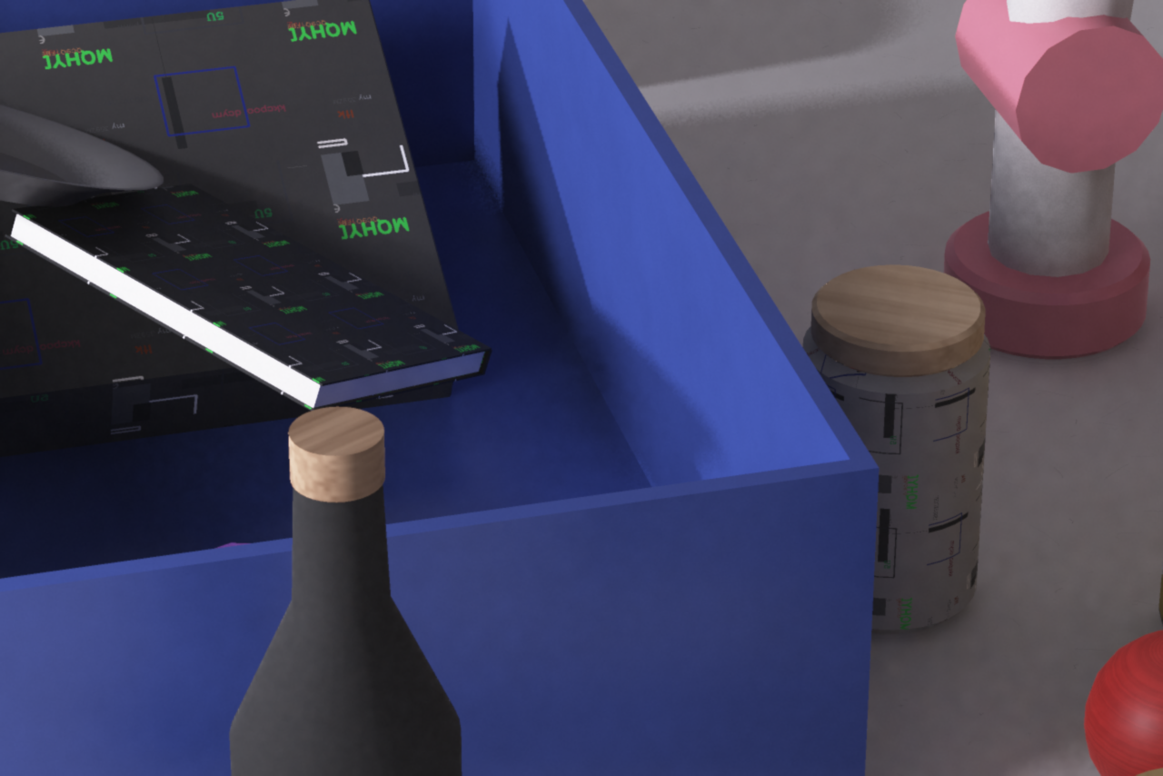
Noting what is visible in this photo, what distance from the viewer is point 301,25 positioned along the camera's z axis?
1991mm

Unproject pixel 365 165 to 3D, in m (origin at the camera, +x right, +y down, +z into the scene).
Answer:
(-0.099, -0.102, 1.949)

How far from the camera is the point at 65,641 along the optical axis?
1.512 m

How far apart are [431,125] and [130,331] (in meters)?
0.294

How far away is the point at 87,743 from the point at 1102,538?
51.3 centimetres

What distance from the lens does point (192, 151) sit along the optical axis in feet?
6.372

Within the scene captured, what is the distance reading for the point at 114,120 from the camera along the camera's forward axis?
1947 millimetres

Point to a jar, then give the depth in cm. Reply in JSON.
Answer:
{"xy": [912, 426], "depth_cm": 172.1}

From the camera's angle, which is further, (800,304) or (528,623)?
(800,304)

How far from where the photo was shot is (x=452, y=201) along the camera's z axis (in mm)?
2105

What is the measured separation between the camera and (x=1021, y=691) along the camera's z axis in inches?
68.59

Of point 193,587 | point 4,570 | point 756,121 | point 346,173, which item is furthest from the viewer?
point 756,121

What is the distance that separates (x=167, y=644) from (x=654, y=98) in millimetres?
752

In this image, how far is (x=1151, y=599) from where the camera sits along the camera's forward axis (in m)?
1.802

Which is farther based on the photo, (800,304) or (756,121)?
(756,121)

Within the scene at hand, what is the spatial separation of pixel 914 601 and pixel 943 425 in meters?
0.084

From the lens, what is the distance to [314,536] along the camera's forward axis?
1340 millimetres

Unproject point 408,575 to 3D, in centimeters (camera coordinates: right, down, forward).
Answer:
(-6.3, 6.8, 153.6)
